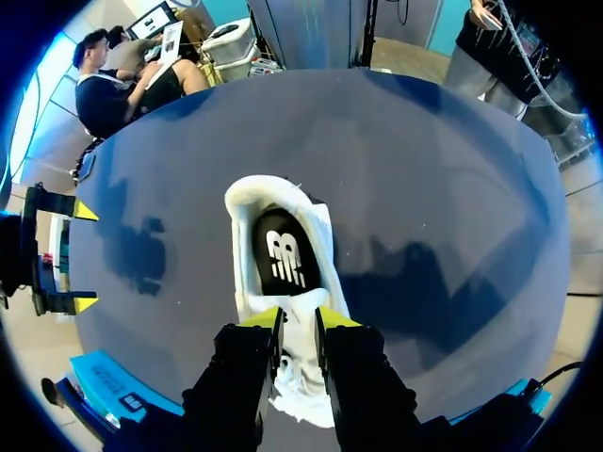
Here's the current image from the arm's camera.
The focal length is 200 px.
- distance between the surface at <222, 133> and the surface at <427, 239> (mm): 329
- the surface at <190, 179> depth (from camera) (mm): 268
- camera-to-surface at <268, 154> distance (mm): 253
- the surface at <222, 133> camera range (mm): 271
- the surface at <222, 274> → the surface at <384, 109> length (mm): 330
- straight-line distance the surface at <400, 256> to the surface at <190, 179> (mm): 313
